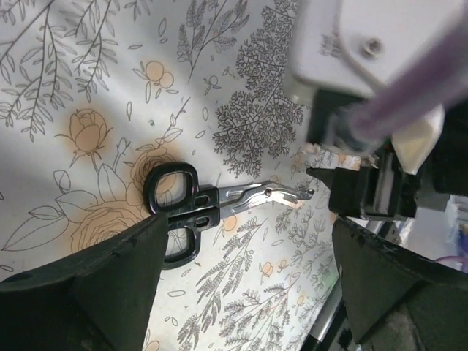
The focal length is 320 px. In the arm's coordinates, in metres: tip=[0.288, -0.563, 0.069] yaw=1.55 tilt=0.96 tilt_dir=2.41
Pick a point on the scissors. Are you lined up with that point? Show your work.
Scissors: pixel (210, 204)
Going straight down, the gripper lands at: (191, 198)
Gap right in the picture ≈ 0.013 m
Gap up in the picture ≈ -0.007 m
Picture right, in the arm's axes = (cos(yaw), sin(yaw)) = (cos(1.55), sin(1.55)) = (0.021, 1.000)
Picture up, in the arm's axes = (-sin(yaw), cos(yaw)) = (-1.000, 0.021)
Move = gap right × picture right + gap up × picture up = 0.013 × (0.021, 1.000) + (-0.007) × (-1.000, 0.021) = (0.007, 0.013) m
Target = tip + move = (0.288, -0.563) + (0.007, 0.013) = (0.295, -0.550) m
Distance to move = √(0.007² + 0.013²) = 0.015 m
Lined up (within 0.02 m)? 0.015 < 0.02, so yes
